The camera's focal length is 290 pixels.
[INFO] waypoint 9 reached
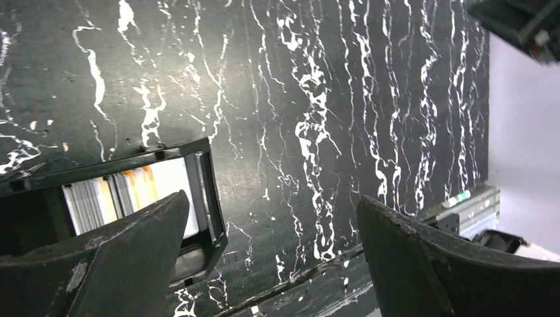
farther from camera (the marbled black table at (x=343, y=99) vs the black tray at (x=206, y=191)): marbled black table
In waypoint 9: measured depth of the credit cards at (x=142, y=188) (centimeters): 25.9
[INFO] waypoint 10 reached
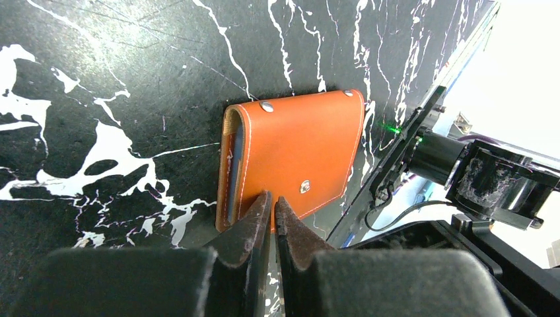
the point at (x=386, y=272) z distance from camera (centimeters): 3.2
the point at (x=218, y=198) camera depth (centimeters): 14.3
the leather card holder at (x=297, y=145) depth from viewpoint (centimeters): 14.8
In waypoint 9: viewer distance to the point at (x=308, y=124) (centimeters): 39.0
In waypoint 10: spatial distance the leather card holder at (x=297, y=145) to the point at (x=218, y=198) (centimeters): 4.8
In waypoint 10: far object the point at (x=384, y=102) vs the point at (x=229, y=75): point at (x=384, y=102)
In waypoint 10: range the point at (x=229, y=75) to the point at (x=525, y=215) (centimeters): 35.2
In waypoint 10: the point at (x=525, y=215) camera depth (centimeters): 30.0
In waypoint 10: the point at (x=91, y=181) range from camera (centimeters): 9.3
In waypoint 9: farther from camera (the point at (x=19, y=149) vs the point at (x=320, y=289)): point at (x=320, y=289)
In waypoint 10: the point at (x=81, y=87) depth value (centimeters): 8.0
